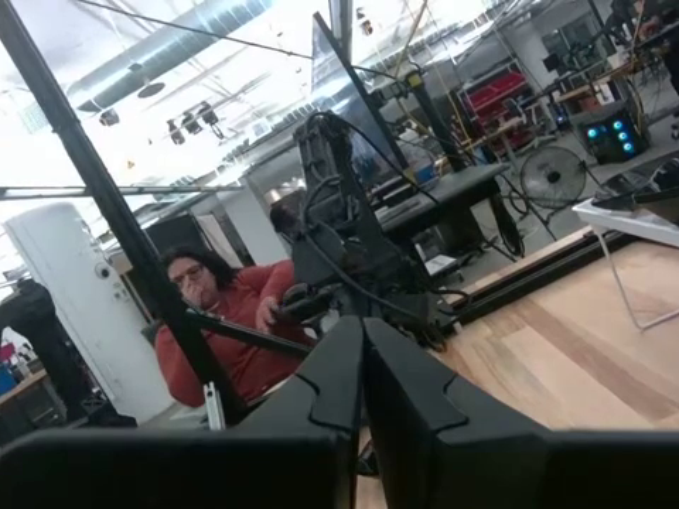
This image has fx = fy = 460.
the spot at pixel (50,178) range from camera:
356 centimeters.
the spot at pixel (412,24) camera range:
436 centimeters.
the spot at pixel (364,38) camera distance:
439 centimeters.
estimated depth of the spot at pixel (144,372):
363 centimeters.
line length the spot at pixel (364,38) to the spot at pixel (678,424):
457 centimeters.
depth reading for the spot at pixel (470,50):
434 centimeters.
